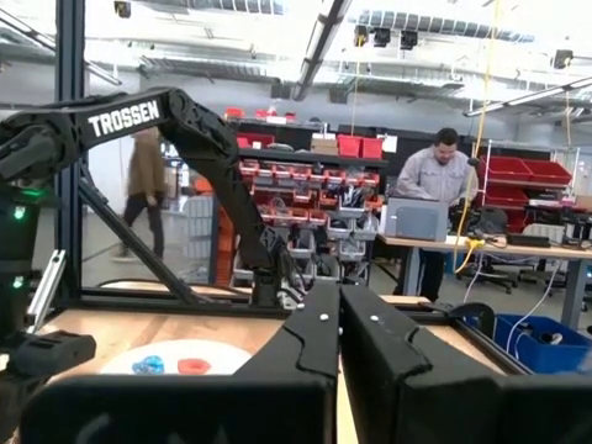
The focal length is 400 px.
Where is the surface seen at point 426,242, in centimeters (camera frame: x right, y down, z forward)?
(74.3, 11.7, 227.0)

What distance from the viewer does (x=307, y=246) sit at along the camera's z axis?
229.6cm

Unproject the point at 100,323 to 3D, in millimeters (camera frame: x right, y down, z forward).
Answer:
(-326, 170, 661)

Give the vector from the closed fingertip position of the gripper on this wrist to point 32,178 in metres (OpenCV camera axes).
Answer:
(-0.225, -0.055, 0.213)

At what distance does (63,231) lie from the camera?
2.302 ft

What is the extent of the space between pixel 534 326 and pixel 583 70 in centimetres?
341.8

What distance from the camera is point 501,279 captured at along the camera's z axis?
3.857 meters

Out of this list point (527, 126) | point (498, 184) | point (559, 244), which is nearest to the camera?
point (559, 244)

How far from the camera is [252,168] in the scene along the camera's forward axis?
92.16 inches

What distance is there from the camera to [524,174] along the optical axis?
3463 mm

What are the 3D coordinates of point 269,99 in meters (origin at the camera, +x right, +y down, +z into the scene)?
(-0.324, -1.495, 4.864)

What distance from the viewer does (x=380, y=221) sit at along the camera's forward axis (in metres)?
2.396

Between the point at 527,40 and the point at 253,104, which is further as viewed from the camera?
the point at 253,104

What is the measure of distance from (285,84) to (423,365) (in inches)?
200.47

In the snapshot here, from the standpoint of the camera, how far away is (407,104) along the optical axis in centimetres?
493.6

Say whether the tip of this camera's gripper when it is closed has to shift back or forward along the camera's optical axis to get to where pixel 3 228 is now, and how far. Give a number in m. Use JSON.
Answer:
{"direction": "forward", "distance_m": 0.191}

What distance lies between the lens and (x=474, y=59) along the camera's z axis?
4431 mm

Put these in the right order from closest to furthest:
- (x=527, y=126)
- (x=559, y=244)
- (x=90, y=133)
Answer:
(x=90, y=133)
(x=559, y=244)
(x=527, y=126)

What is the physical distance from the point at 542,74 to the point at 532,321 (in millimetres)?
3287

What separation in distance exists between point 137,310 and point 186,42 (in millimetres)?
4330

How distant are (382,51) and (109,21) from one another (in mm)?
2907

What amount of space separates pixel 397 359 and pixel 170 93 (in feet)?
1.565

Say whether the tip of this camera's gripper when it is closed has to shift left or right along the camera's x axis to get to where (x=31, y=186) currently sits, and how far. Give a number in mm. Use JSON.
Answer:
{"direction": "left", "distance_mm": 227}

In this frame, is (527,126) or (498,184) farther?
(527,126)

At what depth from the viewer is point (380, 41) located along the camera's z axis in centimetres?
408.0

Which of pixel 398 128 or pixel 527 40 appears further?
pixel 398 128

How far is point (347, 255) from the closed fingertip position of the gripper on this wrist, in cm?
221.8
